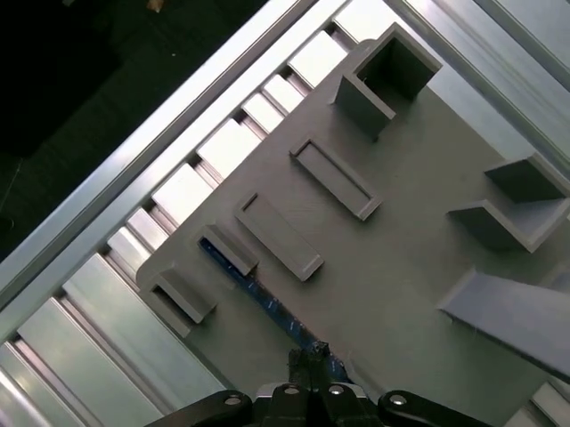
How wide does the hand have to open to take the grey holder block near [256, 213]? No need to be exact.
2cm
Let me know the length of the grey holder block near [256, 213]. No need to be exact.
6cm
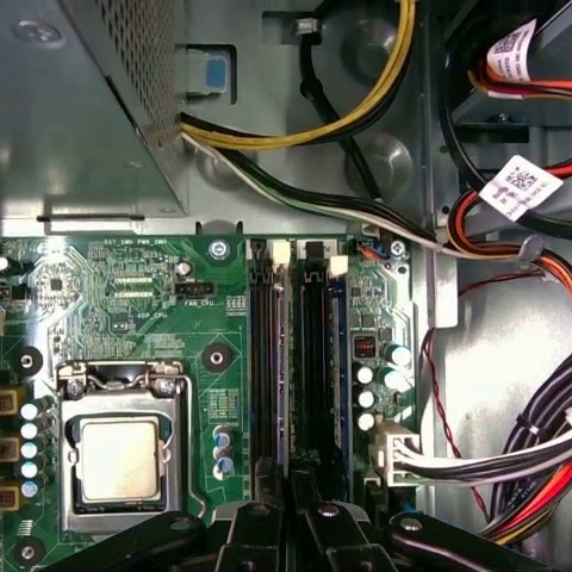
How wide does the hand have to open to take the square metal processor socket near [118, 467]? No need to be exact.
3cm
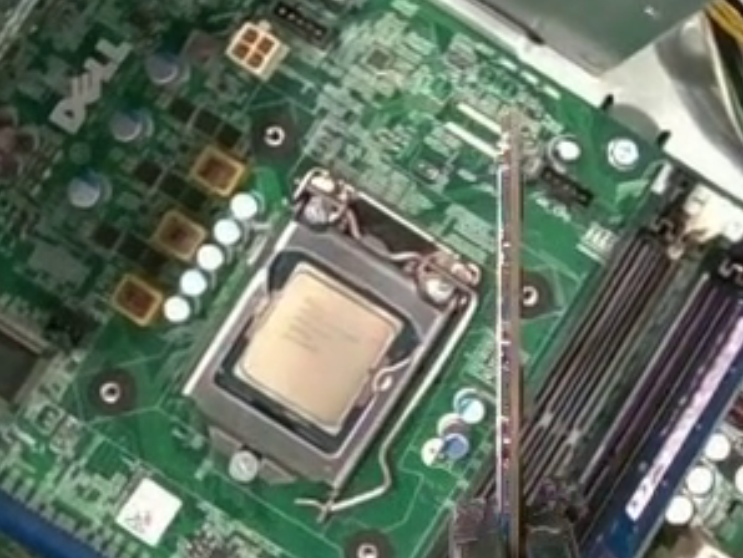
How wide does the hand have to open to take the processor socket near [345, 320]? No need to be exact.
5cm
